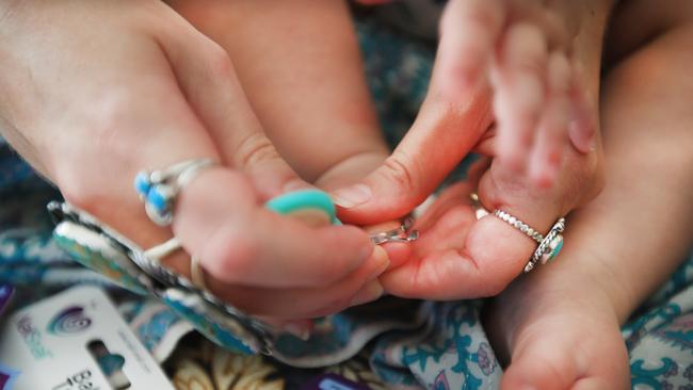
The silver ring near (543, 241) sits two hundred fifty-eight millimetres from the camera.
Relative to the camera, the blue flower ring near (166, 188) sits at a depth of two hundred twenty-two millimetres.
Physically, the silver ring near (543, 241) is about twenty-six millimetres in length.
The depth of the teal handle is two hundred twenty-three millimetres.
